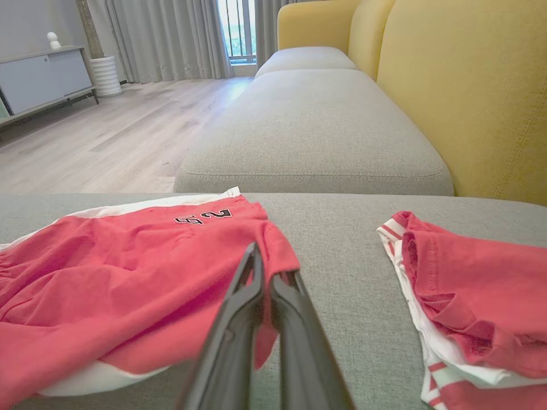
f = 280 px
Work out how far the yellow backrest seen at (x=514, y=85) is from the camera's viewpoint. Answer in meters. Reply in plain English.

Roughly 0.431 m from the viewpoint.

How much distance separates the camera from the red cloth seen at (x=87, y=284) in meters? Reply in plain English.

Roughly 0.190 m from the viewpoint.

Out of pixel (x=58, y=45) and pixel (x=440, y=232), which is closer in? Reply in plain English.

It's pixel (x=440, y=232).

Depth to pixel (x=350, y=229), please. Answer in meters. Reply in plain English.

It's roughly 0.310 m from the lens.

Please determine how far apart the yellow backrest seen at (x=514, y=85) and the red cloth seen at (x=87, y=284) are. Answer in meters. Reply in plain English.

About 0.598 m apart.

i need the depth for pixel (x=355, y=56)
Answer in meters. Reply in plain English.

Depth: 1.890 m.

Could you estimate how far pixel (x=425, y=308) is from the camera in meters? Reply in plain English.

Pixel (x=425, y=308) sits about 0.202 m away.

